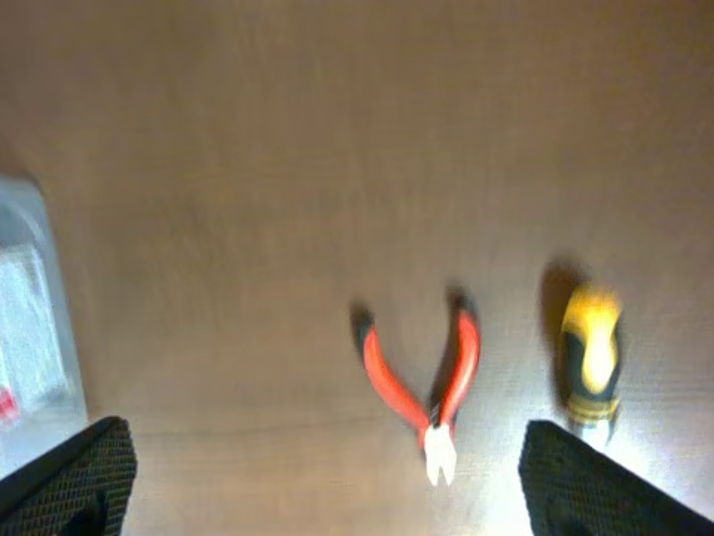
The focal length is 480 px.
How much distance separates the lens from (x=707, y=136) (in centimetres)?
27.3

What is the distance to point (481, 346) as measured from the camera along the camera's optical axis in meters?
0.293

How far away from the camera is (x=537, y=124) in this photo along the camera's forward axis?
27.4cm

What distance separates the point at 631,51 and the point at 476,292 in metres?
0.154

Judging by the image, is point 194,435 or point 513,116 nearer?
point 513,116

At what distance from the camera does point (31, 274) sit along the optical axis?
26.0 cm

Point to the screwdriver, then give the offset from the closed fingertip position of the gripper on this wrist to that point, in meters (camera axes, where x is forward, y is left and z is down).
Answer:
[591, 358], offset (0.168, -0.130, 0.013)

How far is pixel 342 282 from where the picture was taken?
290 mm

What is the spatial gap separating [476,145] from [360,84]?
7.4cm

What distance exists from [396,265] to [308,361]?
0.262ft

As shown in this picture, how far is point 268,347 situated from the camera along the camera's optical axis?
0.974 ft

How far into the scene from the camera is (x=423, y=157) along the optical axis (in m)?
0.278

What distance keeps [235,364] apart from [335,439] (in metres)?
0.079

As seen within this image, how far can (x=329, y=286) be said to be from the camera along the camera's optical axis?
29.0cm

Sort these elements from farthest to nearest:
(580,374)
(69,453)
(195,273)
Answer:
(195,273)
(580,374)
(69,453)

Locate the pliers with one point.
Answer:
[461, 368]

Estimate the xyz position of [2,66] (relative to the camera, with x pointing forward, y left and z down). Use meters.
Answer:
(0.277, 0.215, -0.123)

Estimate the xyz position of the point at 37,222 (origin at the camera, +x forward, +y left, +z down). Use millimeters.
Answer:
(275, 191, -27)

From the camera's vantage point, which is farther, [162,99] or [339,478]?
[339,478]
